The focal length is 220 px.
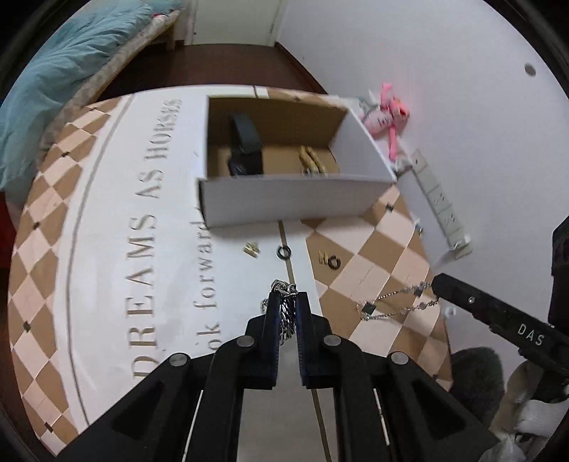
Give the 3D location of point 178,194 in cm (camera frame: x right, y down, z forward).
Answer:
(-10.9, -4.7, 20.0)

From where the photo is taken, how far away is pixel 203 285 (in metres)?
0.17

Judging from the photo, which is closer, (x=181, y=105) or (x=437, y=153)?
(x=181, y=105)

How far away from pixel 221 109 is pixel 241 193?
11.7 cm

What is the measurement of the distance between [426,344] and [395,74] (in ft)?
3.26

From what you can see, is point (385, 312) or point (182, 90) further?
point (182, 90)

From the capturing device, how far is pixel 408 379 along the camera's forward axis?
5.4 centimetres

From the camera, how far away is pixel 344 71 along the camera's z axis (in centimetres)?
92.9

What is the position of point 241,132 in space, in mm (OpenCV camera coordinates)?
(-43, -104, 187)

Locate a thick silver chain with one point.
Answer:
[287, 313]

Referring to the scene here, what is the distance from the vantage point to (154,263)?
0.545 ft

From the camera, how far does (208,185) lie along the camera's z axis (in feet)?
0.45

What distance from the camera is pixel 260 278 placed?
0.19 metres

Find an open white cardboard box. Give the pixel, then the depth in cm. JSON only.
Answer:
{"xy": [294, 198], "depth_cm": 18.3}

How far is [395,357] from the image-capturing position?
65 mm

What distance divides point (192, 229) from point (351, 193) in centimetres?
15.2

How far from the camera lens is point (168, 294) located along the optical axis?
0.524 ft

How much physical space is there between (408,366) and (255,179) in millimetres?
138
